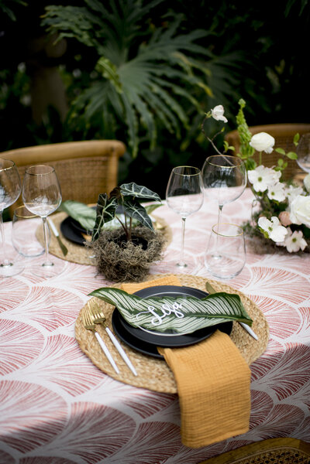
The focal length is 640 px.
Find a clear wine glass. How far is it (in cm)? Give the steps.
Position in the image: (43, 206)
Endpoints: (39, 165), (49, 276)
Apparent size = √((49 - 39)² + (276 - 165)²) = 111 px
Real size ≈ 24.5 cm
Distance from the camera = focal length · real size / apparent size = 640 · 24.5 / 111 = 141.3 cm
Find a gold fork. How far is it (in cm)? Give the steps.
Position in the image: (113, 339)
Endpoints: (91, 305), (136, 375)
Apparent size = √((136 - 91)² + (375 - 305)²) = 83 px
Real size ≈ 16.9 cm
Distance from the camera = focal length · real size / apparent size = 640 · 16.9 / 83 = 130.3 cm
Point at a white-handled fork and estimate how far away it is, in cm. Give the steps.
Position in the image: (100, 340)
Endpoints: (83, 311), (118, 373)
Apparent size = √((118 - 83)² + (373 - 311)²) = 71 px
Real size ≈ 14.4 cm
Distance from the camera = focal length · real size / apparent size = 640 · 14.4 / 71 = 129.8 cm
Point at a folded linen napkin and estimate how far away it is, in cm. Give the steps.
Position in the image: (207, 384)
Endpoints: (165, 278), (229, 437)
Apparent size = √((229 - 165)² + (437 - 278)²) = 171 px
Real size ≈ 30.6 cm
Distance from the camera = focal length · real size / apparent size = 640 · 30.6 / 171 = 114.5 cm
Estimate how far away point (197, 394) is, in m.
1.11
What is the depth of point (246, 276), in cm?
147.2
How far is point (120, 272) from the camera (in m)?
1.43
